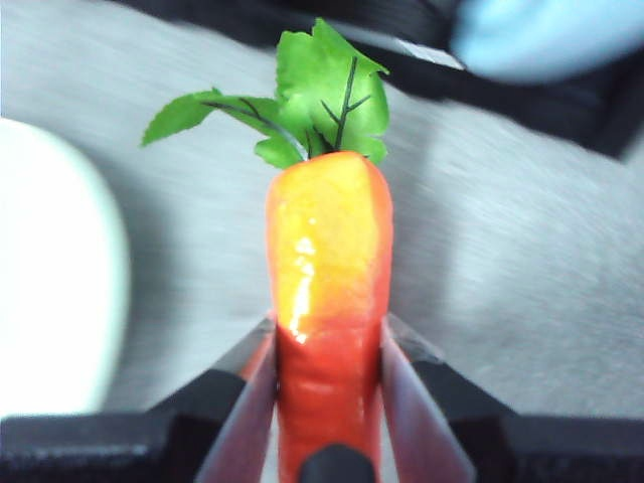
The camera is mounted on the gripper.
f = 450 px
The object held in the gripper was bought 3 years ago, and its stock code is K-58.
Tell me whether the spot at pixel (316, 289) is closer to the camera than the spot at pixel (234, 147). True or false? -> True
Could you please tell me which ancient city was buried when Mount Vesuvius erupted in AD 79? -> Pompeii was buried by that eruption, as was nearby Herculaneum.
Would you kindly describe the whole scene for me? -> A shiny carrot with an orange top, a redder lower part and green leaves is held between the gripper's fingers. Part of a round white object, which looks like a plate, is on the left over a blurry grey surface. At the top right, there is something black with a light blue object by it.
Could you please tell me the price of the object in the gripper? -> Sorry, the photo can't tell me.
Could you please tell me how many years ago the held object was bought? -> It was bought 3 years ago.
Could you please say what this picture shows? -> A gripper is holding a shiny orange-red toy carrot with green leaves above a grey surface.
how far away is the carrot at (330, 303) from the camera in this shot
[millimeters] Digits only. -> 116
